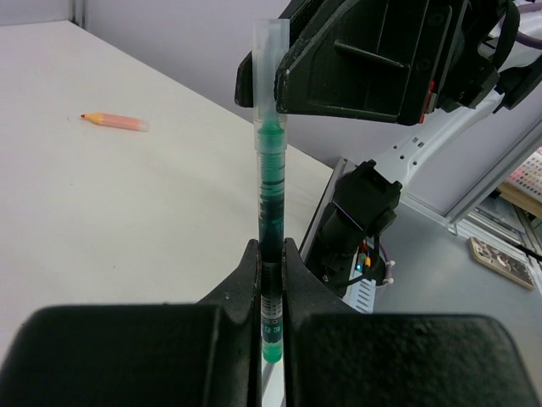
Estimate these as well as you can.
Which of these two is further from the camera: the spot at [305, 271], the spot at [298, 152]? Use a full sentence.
Given the spot at [305, 271] and the spot at [298, 152], the farther one from the lens is the spot at [298, 152].
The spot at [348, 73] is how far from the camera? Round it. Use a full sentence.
From the viewpoint of this photo, the spot at [348, 73] is 13 centimeters away.
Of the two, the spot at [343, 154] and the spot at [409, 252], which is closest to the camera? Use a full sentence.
In this photo, of the spot at [343, 154] and the spot at [409, 252], the one closer to the camera is the spot at [409, 252].
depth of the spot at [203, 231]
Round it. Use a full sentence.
Measured from the camera, the spot at [203, 231] is 46 centimeters away.
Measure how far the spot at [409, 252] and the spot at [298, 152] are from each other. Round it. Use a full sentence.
Measured in 3D, the distance from the spot at [409, 252] to the spot at [298, 152] is 31 centimeters.
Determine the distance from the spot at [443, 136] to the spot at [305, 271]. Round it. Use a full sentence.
The distance from the spot at [443, 136] to the spot at [305, 271] is 41 centimeters.
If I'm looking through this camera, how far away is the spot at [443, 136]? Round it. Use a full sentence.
In camera coordinates, the spot at [443, 136] has a depth of 43 centimeters.
